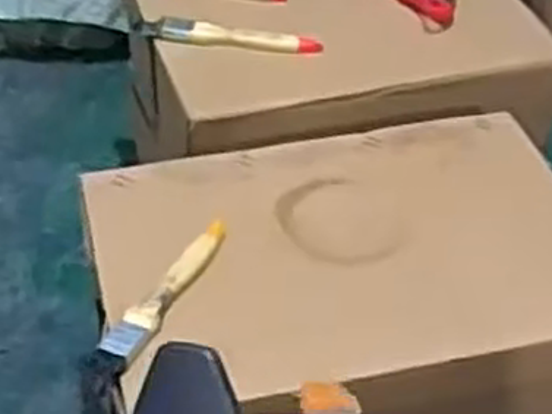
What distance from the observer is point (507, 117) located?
87.4cm

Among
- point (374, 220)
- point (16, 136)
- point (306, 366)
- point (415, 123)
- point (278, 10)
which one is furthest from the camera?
point (16, 136)

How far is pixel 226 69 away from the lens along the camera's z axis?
91.3 centimetres

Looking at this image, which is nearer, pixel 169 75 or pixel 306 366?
pixel 306 366

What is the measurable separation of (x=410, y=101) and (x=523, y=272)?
0.721 feet

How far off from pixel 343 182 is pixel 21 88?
60.4cm

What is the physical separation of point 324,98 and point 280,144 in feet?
0.231

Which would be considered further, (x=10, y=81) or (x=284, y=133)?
(x=10, y=81)

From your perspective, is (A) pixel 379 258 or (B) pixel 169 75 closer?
(A) pixel 379 258

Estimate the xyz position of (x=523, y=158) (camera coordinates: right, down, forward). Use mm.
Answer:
(188, -37, 810)

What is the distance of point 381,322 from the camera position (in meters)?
0.710

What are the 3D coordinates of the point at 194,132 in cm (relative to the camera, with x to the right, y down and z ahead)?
(-6.6, -6.0, 86.1)

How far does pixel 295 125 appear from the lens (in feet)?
2.878

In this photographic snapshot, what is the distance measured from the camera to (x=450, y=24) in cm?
95.6

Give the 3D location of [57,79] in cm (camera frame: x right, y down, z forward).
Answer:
(-26.0, -15.2, 128.1)

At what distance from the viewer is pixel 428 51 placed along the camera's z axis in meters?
0.925

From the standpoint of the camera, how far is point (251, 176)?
2.665ft

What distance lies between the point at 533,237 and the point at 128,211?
0.288 m

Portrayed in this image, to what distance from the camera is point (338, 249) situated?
757 mm

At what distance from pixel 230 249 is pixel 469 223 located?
0.172 metres

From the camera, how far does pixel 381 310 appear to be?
2.356ft

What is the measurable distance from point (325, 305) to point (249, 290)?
52 millimetres

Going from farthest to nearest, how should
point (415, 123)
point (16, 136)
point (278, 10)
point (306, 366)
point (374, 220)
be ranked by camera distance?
point (16, 136)
point (278, 10)
point (415, 123)
point (374, 220)
point (306, 366)
